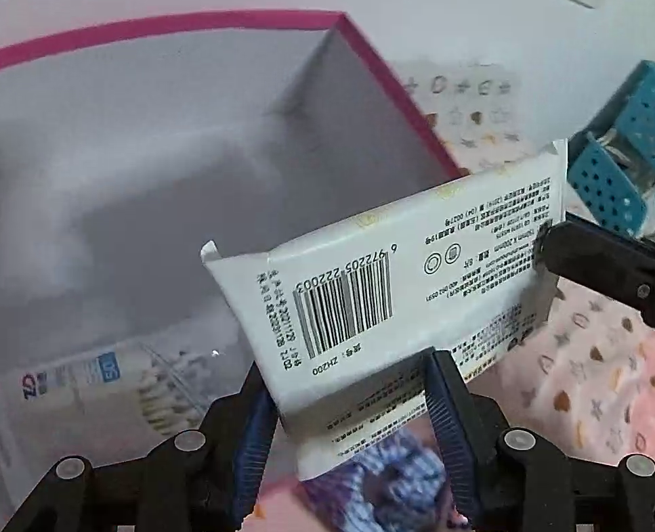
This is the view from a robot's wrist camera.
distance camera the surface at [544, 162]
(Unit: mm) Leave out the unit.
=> 111
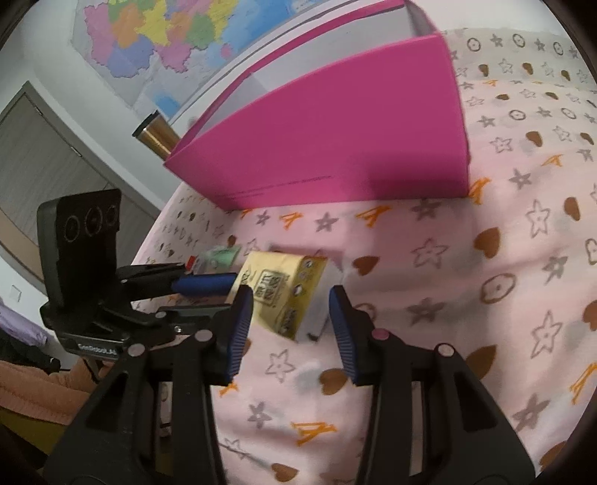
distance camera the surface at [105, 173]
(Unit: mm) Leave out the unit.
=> 1054
